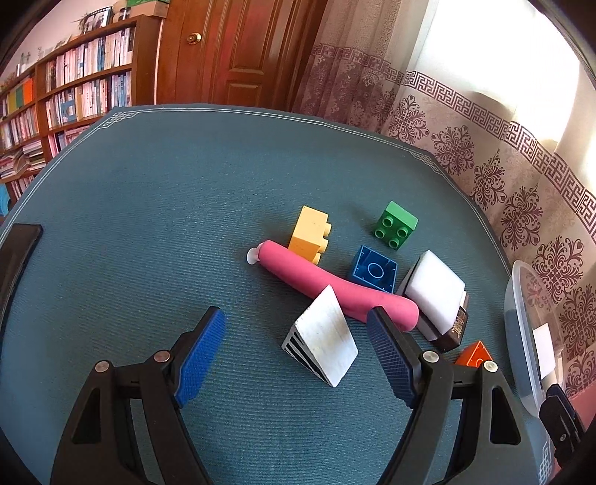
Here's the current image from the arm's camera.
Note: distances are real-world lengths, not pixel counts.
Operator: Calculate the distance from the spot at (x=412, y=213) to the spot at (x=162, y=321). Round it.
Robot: About 28 centimetres.
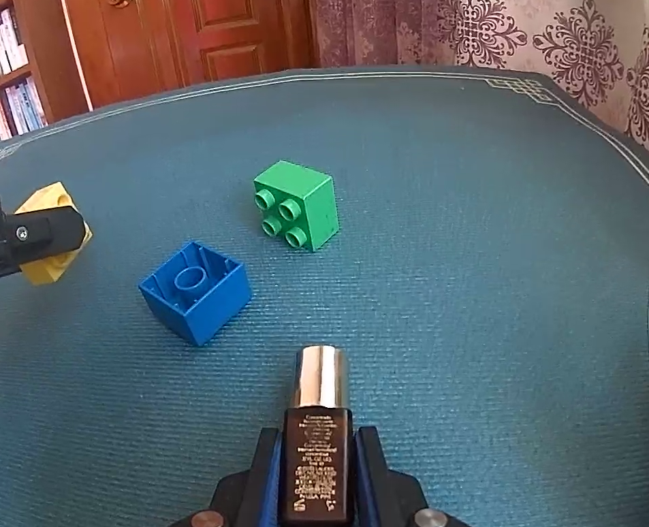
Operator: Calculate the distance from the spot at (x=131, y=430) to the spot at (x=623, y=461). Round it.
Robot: About 17 centimetres.
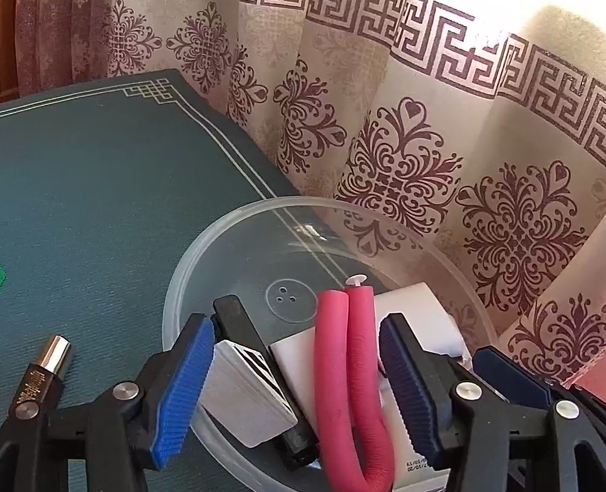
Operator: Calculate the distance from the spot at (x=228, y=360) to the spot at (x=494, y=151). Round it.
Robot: About 25 centimetres.
